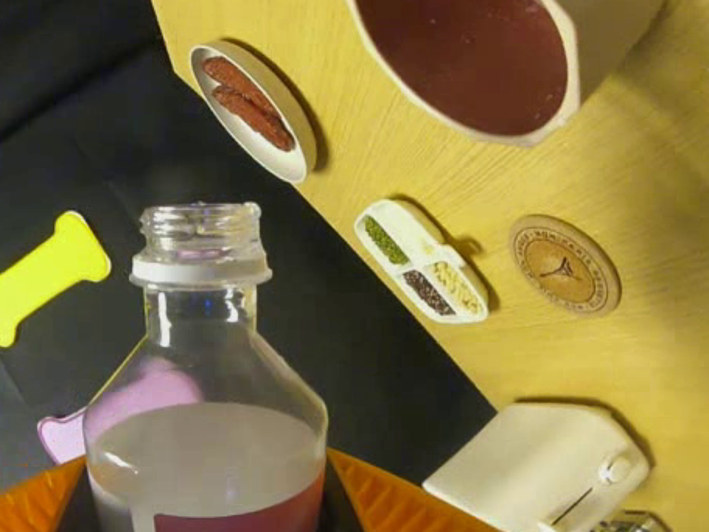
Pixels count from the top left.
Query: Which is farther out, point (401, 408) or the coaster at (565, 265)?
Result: point (401, 408)
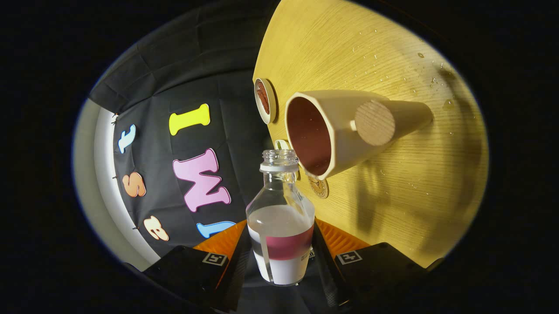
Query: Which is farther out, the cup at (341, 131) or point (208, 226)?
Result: point (208, 226)
